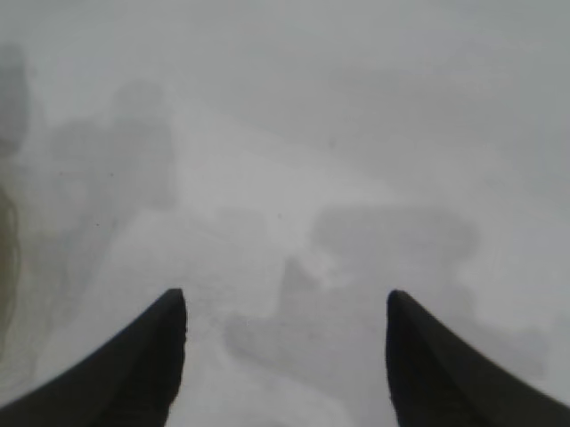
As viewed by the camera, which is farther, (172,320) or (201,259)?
(201,259)

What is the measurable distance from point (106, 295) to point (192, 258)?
2.51 inches

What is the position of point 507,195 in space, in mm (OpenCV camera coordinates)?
(122, -5, 255)

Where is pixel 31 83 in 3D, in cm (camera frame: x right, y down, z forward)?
(-19.1, -9.1, 34.3)

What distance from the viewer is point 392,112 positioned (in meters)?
0.278

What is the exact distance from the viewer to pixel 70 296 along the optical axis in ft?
1.002

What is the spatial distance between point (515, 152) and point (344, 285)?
122 millimetres

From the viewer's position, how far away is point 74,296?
30.5 cm

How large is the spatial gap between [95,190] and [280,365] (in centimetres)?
17.1

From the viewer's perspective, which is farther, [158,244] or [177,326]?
[158,244]

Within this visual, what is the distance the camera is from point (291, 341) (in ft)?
0.878

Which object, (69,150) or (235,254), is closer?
(235,254)

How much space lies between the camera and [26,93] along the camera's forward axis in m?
0.343

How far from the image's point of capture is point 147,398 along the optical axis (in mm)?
92

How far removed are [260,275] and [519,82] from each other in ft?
0.618

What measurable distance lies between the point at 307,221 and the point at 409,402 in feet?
0.585

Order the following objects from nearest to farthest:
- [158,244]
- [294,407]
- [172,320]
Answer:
[172,320], [294,407], [158,244]

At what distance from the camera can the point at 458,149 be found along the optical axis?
265mm

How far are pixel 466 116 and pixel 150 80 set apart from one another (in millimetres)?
209

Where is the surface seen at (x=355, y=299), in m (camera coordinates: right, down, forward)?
(0.039, 0.055, 0.264)

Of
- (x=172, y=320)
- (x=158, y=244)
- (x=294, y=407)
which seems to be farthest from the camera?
(x=158, y=244)

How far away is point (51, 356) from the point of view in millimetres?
300

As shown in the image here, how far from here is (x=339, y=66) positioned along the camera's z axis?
29.1 cm
